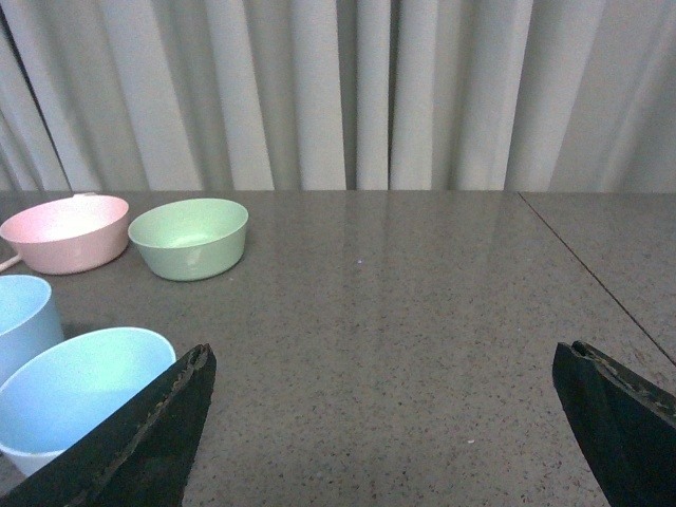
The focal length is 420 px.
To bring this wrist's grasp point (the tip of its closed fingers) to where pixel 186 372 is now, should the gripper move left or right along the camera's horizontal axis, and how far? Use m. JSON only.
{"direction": "left", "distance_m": 0.039}

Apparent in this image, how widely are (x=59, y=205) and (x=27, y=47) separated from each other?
239 millimetres

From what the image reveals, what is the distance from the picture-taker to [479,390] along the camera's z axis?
289 millimetres

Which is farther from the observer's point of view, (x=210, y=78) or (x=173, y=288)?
(x=210, y=78)

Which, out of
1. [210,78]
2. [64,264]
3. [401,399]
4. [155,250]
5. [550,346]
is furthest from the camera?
[210,78]

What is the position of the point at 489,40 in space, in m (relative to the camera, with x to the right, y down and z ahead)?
(0.190, -0.275, 0.525)

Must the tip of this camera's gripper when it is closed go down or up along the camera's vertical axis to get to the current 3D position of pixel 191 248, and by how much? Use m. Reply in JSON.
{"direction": "up", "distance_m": 0.031}

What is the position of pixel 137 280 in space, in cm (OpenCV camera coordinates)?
(-20.0, 2.2, 41.7)

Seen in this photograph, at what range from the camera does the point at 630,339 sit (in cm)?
33.3

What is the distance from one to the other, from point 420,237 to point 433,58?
23.7 centimetres

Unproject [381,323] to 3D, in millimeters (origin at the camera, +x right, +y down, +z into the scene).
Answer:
(36, 55, 354)

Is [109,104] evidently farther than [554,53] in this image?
Yes

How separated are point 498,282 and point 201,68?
0.476 metres

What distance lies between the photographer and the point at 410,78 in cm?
54.7

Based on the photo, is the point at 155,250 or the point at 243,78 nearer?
the point at 155,250

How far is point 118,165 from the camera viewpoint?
2.119 ft

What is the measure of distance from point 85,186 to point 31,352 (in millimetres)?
486

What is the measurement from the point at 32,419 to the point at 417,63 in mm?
530

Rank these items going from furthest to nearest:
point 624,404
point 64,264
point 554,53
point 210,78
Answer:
point 210,78 → point 554,53 → point 64,264 → point 624,404

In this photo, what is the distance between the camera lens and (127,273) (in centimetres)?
43.0

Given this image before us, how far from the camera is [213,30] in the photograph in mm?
525

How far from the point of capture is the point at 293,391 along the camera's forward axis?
11.46 inches

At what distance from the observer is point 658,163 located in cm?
61.3

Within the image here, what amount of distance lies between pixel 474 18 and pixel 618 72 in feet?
0.702

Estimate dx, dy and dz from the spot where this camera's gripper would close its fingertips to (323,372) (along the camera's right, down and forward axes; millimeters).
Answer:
(-19, 60, 206)

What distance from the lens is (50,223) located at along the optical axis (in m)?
0.472

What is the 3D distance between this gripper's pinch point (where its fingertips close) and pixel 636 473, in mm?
55
